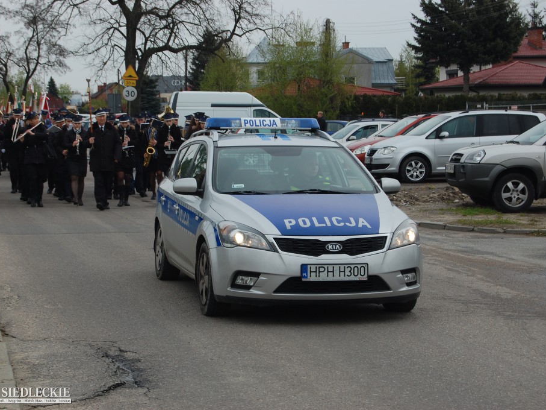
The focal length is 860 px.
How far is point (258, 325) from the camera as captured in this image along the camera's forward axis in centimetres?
717

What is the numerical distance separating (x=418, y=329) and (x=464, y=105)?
48.0 m

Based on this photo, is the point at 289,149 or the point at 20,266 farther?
the point at 20,266

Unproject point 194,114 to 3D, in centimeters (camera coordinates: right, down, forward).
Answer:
(-179, -206, 1973)

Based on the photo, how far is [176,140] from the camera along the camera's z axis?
1996cm

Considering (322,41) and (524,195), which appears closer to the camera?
(524,195)

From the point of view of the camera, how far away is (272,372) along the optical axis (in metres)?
5.72

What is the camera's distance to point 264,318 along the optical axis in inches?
292

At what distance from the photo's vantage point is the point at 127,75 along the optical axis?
27.3 m

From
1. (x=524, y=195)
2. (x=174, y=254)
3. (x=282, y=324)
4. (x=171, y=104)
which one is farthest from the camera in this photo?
(x=171, y=104)

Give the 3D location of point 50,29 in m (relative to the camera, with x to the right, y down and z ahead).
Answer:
(-9.68, -7.62, 37.44)

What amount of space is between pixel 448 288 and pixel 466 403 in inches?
158

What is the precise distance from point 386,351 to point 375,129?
2365 cm

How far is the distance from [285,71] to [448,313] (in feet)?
168

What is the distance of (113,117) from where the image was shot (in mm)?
18890

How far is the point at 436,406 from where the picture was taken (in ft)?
16.4

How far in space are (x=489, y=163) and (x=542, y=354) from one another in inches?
386

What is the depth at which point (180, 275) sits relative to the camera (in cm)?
988

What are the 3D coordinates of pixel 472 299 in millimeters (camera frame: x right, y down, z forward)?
(1923, 912, 8308)

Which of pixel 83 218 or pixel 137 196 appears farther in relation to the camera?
pixel 137 196

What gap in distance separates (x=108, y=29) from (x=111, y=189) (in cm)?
1890

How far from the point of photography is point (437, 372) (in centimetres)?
570

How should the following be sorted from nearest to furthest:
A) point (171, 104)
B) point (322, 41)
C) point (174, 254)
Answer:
1. point (174, 254)
2. point (171, 104)
3. point (322, 41)
